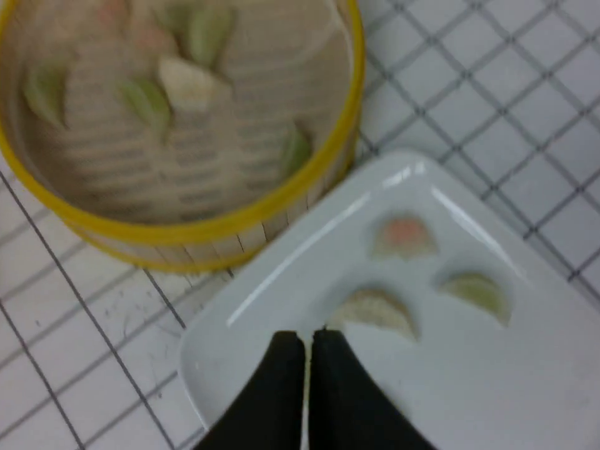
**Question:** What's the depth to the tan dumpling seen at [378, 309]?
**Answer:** 37.8 centimeters.

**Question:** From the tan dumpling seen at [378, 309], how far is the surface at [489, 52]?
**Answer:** 23.9 centimeters.

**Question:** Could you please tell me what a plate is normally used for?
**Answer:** Serving or holding food

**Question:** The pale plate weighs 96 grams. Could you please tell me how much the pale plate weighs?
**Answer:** 96 grams

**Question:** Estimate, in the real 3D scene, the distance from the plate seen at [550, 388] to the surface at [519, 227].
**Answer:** 11.3 centimeters.

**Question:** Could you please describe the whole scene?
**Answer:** A round tan basket with a yellow rim and a pale plate rest on a white surface with a dark grid pattern. Both hold small dumpling-like pieces in green, cream and pinkish colours. A dark gripper reaches in from the bottom edge.

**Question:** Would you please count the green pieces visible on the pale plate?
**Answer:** There is one green piece visible on the plate.

